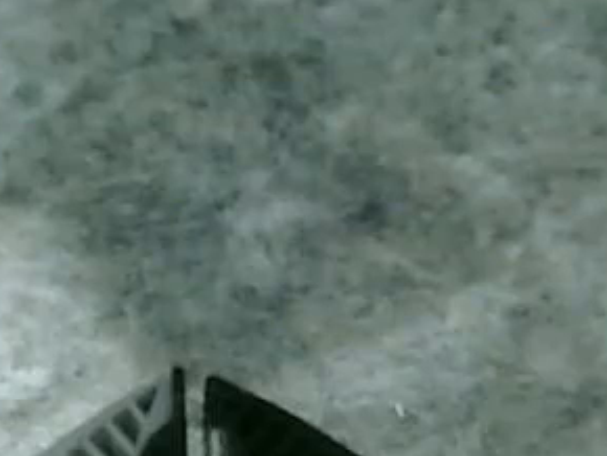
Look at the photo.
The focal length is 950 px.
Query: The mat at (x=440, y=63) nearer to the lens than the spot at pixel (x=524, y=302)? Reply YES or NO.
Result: YES.
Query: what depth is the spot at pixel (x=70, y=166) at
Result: 10.6 centimeters.
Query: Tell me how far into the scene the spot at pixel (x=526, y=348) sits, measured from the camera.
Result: 13.2 centimeters.
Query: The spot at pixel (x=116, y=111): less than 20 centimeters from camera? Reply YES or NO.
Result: YES.
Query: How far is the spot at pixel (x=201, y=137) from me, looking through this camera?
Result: 10.6 centimeters.
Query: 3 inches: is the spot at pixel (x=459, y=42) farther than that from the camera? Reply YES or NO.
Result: YES.
